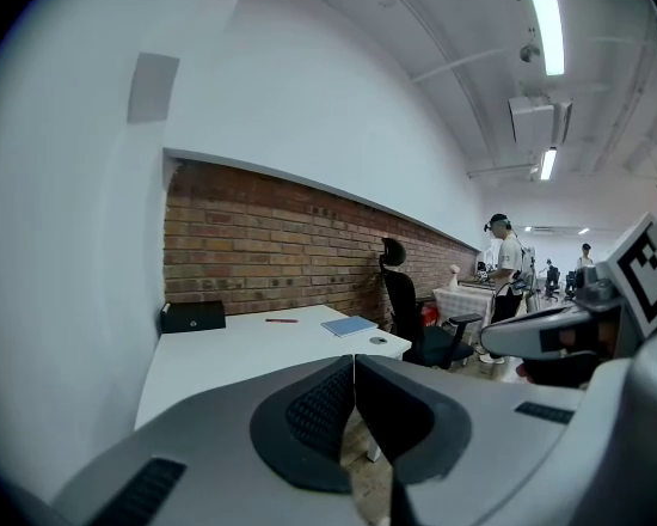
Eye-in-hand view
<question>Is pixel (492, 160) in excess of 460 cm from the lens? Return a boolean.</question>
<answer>false</answer>
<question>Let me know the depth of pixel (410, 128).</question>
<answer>Looks like 135 cm.</answer>
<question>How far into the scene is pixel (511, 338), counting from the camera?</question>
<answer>Depth: 10 cm.</answer>
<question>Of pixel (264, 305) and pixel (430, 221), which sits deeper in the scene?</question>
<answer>Pixel (430, 221) is further away.</answer>
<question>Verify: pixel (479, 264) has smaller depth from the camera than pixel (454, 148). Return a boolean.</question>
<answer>false</answer>
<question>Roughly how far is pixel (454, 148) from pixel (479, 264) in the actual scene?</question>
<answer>My estimate is 292 cm.</answer>
